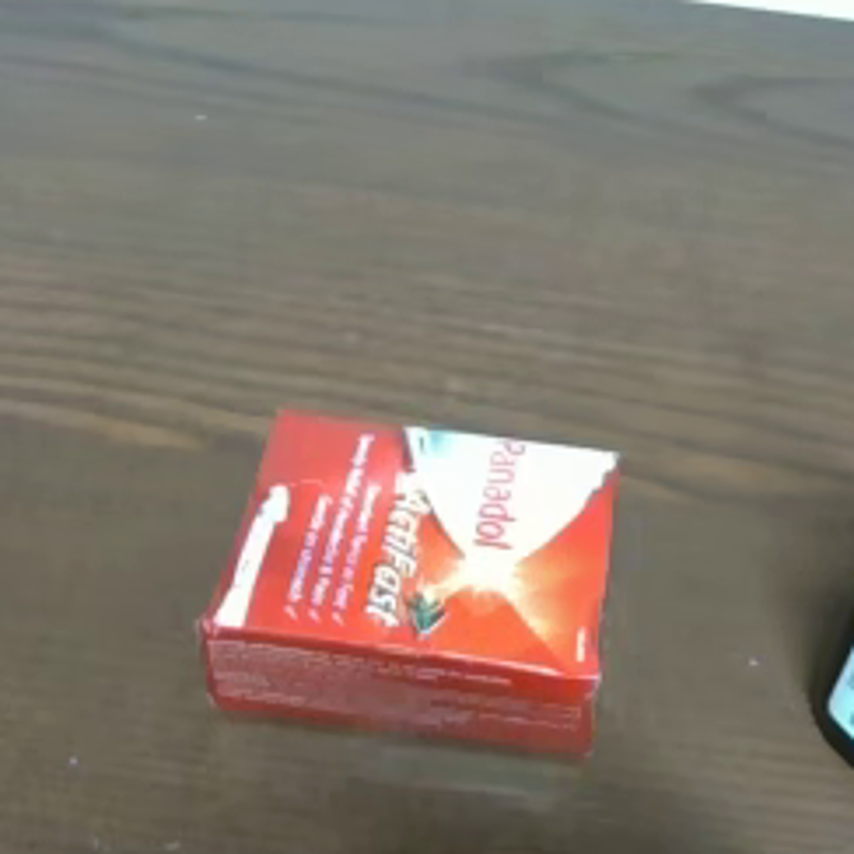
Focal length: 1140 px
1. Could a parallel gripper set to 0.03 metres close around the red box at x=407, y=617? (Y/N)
N.
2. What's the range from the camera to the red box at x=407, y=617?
Around 24.2 centimetres.
